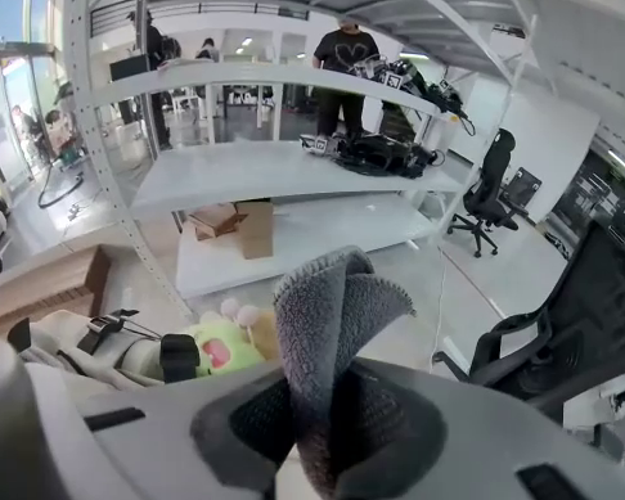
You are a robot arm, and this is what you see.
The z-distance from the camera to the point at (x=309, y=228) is 127.6 centimeters.
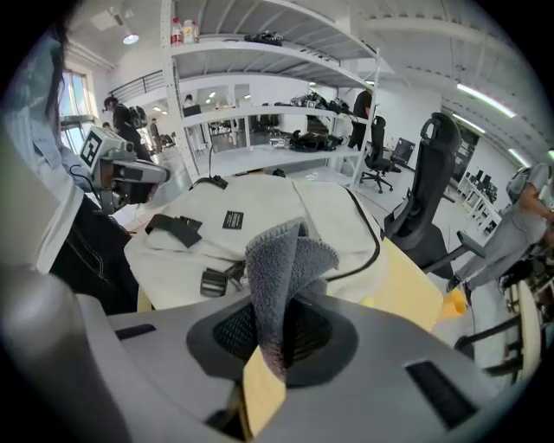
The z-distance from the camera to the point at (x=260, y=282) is 7.3 centimeters.
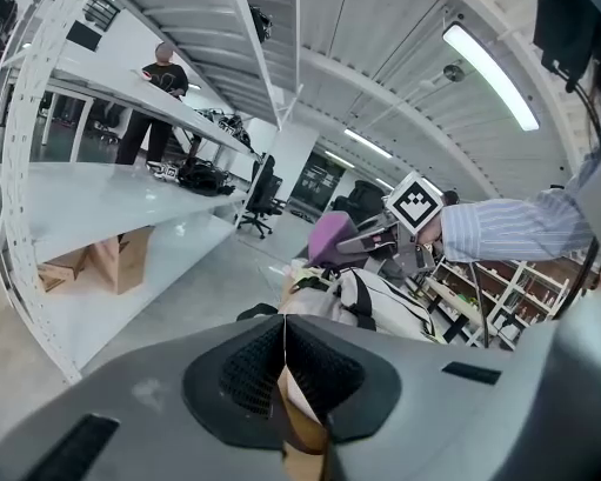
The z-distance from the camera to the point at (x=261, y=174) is 223.7 centimeters.
